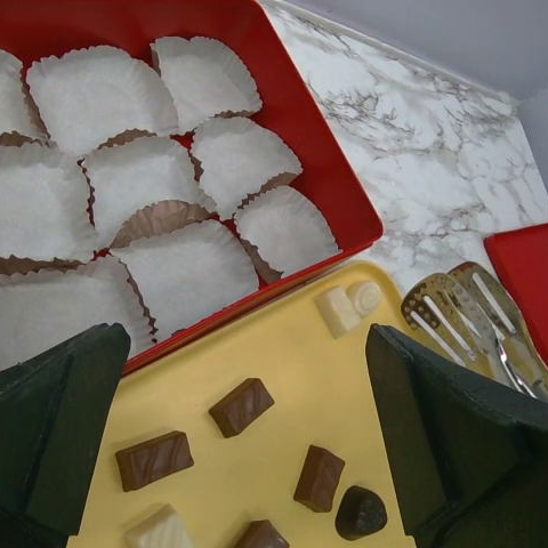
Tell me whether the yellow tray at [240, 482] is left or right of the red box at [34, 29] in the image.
Right
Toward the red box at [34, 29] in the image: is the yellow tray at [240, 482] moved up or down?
Up
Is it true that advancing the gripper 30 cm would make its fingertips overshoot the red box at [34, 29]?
Yes
